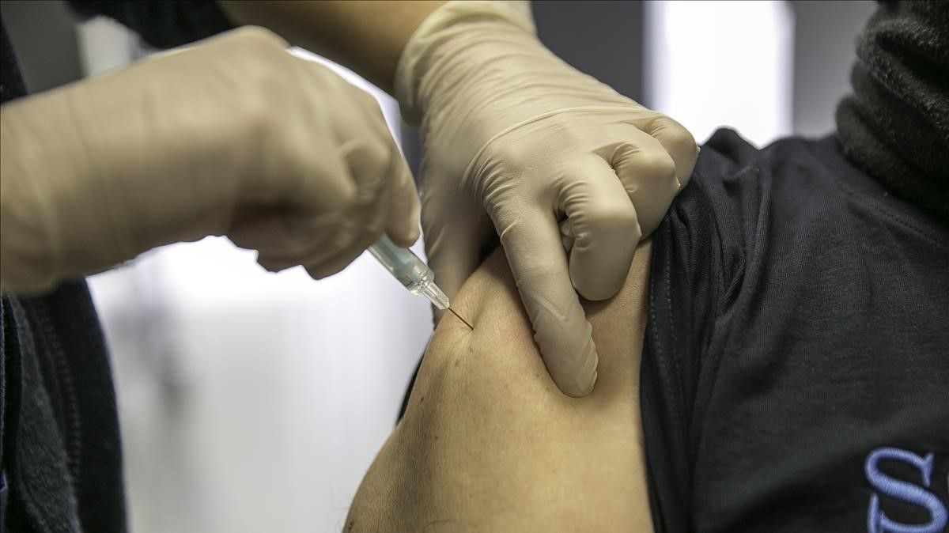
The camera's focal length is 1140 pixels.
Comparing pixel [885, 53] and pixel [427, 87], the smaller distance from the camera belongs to pixel [885, 53].
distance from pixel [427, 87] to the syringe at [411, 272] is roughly 134 mm
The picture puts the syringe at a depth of 382 mm.
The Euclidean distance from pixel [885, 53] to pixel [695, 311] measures 116 mm.
